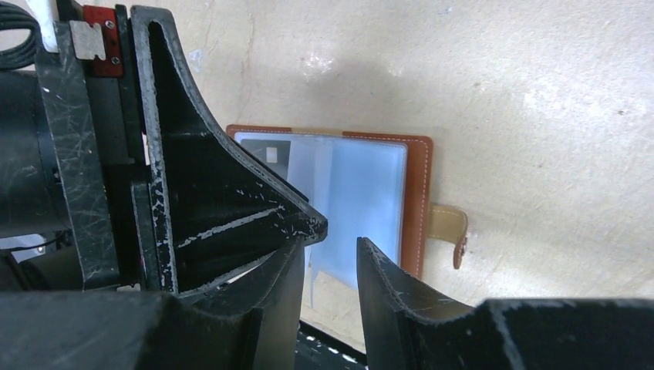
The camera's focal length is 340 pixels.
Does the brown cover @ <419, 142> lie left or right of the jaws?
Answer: Right
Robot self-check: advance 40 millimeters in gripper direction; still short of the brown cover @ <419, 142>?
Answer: Yes
